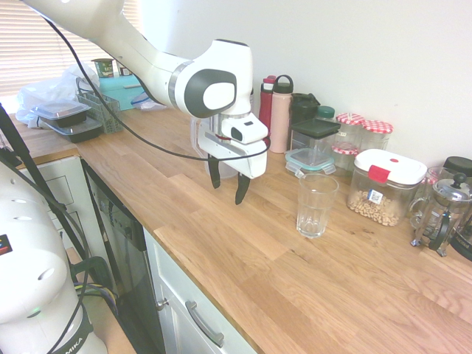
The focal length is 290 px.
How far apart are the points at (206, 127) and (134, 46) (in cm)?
22.8
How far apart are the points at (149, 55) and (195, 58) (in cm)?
8.6
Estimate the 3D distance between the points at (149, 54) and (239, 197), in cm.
34.1
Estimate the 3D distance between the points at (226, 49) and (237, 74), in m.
0.046
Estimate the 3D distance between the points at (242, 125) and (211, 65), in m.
0.130
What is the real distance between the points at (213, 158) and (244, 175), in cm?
11.0
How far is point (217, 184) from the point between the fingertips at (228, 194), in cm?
4.1
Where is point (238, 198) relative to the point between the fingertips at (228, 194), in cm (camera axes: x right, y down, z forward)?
2.5, 0.7, -4.8
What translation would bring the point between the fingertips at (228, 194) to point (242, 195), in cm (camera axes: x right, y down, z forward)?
3.3, 0.1, -4.6
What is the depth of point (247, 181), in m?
0.643
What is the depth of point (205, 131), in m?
0.671
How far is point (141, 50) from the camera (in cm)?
49.4
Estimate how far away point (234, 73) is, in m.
0.511
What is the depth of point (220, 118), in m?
0.567
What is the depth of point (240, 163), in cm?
60.0
